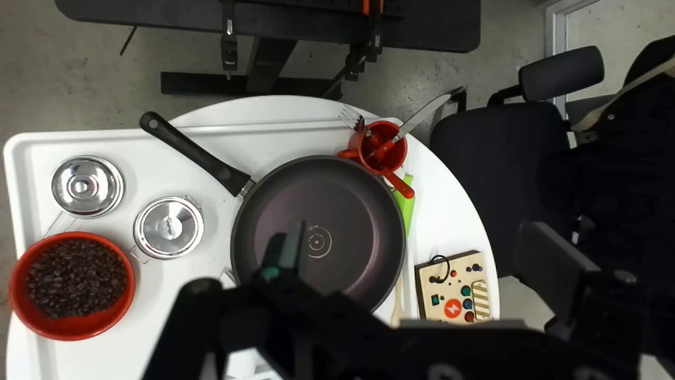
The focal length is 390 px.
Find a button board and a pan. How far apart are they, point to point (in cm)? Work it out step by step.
Button board: pixel (453, 290), depth ≈ 76.2 cm
Pan: pixel (337, 211), depth ≈ 71.4 cm
Difference in the image plane ≈ 27.8 cm
Depth difference = 76.2 - 71.4 = 4.8 cm
Distance = √(difference in the image plane² + depth difference²) = √(27.8² + 4.8²) = 28.2 cm
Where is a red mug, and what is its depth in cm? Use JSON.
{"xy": [384, 147], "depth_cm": 68.3}
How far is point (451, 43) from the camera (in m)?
0.609
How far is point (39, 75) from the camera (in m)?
1.259
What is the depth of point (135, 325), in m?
0.645
